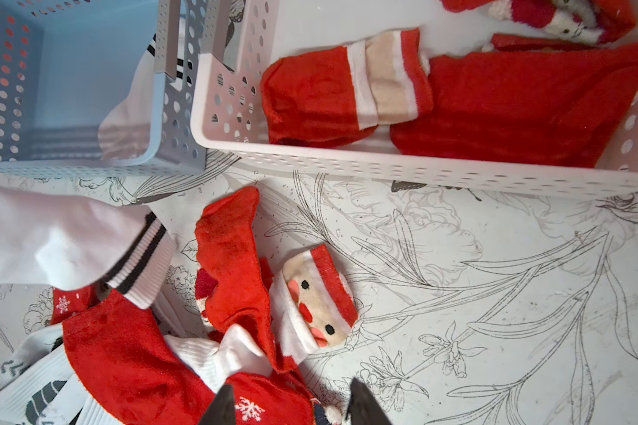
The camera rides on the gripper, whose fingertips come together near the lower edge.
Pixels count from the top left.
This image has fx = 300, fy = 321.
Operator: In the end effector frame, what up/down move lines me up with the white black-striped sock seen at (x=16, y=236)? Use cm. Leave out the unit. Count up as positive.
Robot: 0.7
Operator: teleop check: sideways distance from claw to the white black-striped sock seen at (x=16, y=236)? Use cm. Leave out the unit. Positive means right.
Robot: -16.6
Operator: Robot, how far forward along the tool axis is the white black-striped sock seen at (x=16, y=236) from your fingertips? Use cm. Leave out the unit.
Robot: 9.4
